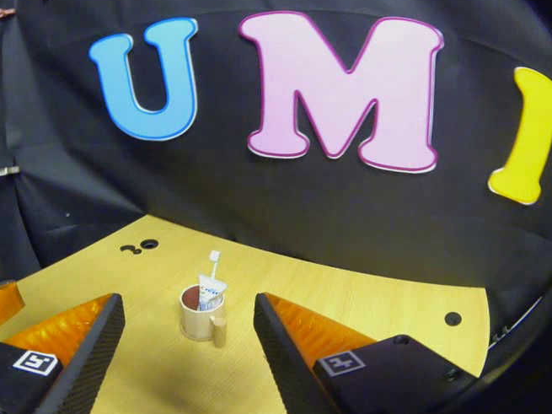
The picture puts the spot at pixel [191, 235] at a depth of 78.5 cm.
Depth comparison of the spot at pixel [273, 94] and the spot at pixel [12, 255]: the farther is the spot at pixel [12, 255].
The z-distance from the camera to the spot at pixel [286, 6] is 33.5 cm.
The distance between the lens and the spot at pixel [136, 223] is 82.5 cm.
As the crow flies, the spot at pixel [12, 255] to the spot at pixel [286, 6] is 125.8 cm.
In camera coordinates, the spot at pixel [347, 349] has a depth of 9.7 cm.
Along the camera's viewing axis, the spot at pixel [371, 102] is 40.3 cm out.
